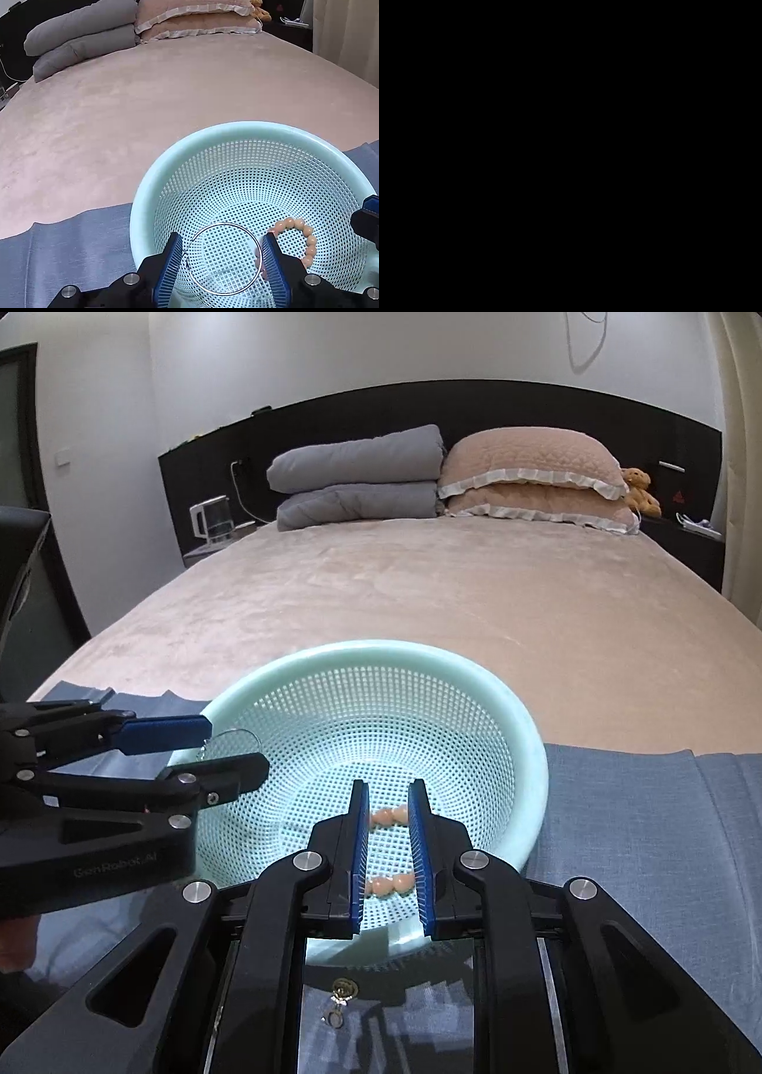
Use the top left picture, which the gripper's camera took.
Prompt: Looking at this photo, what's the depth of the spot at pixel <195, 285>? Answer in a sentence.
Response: The spot at pixel <195, 285> appears at a camera distance of 161 mm.

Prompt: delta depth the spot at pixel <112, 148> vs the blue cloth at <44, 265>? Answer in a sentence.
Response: From the camera, the spot at pixel <112, 148> is more distant than the blue cloth at <44, 265> by 143 mm.

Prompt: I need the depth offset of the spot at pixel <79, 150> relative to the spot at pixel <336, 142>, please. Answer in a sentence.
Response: Relative to the camera, the spot at pixel <79, 150> is deeper than the spot at pixel <336, 142> by 47 mm.

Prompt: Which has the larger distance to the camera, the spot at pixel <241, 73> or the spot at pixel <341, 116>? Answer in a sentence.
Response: Between the spot at pixel <241, 73> and the spot at pixel <341, 116>, the more distant from the lens is the spot at pixel <241, 73>.

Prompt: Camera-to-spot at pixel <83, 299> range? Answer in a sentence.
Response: Relative to the camera, the spot at pixel <83, 299> sits at a depth of 64 mm.

